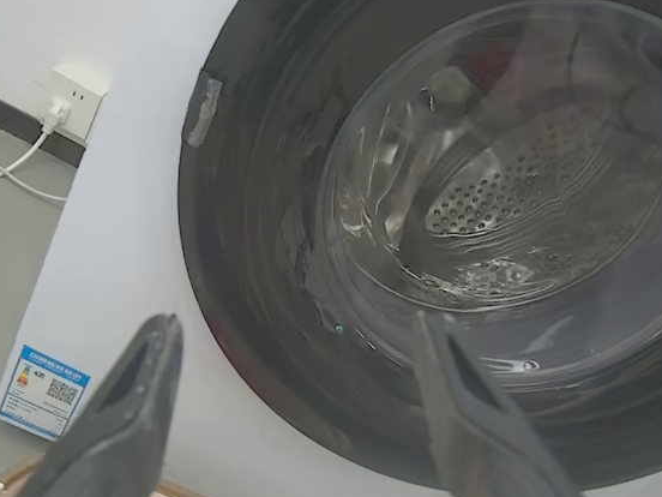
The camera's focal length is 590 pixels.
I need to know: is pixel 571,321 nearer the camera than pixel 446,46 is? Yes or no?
No.

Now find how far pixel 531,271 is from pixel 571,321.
0.054 m.

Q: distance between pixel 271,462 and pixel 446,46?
0.429 m.

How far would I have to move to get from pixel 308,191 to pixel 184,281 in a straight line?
0.136 m.

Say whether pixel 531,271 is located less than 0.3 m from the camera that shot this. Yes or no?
No.

